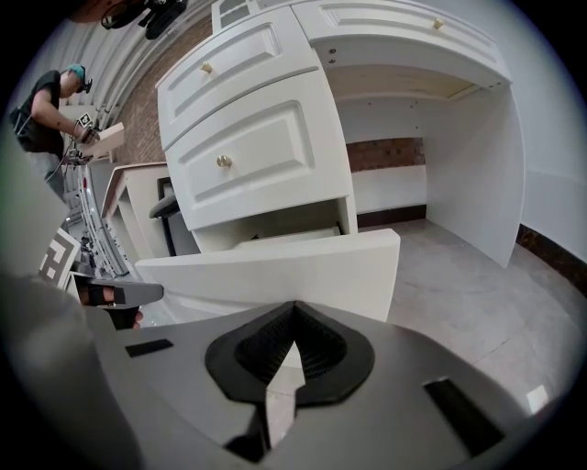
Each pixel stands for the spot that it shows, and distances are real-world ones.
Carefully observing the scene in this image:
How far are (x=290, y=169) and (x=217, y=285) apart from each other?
19.3cm

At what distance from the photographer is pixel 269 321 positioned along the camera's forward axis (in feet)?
0.25

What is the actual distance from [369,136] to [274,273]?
2.868 ft

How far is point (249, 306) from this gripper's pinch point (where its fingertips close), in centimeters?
4.5

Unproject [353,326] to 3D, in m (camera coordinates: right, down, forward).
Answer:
(0.033, 0.052, 0.067)

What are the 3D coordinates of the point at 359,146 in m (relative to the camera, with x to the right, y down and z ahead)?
(0.363, -0.491, 0.667)

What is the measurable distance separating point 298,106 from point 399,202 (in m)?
0.84

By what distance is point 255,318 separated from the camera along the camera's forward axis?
78mm

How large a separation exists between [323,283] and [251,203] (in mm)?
196

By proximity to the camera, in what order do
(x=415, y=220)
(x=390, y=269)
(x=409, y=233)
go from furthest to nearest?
(x=415, y=220), (x=409, y=233), (x=390, y=269)

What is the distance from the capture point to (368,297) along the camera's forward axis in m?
0.10

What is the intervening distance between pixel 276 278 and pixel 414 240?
72.5 centimetres

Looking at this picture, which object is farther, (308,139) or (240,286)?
(308,139)

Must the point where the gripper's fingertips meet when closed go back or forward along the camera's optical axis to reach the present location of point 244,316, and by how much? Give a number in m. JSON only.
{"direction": "back", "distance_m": 0.027}

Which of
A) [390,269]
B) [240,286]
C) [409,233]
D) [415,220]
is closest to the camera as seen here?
[390,269]

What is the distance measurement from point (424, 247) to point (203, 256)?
73.9 centimetres

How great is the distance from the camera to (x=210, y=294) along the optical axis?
129 mm

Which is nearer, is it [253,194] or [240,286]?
[240,286]

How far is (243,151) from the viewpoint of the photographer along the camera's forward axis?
211 mm

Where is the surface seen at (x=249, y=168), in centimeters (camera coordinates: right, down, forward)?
(-8.0, -11.3, 22.1)

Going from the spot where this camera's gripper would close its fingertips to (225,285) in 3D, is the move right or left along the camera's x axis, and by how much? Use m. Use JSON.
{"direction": "left", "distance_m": 0.061}

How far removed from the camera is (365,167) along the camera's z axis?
2.314 ft

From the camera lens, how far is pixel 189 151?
0.749 feet

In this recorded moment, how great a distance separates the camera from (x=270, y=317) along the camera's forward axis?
80mm

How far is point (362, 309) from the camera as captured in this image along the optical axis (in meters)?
0.10

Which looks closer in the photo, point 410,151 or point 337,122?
point 337,122

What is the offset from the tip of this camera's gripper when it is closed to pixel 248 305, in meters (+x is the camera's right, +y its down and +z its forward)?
(-0.039, 0.016, 0.016)
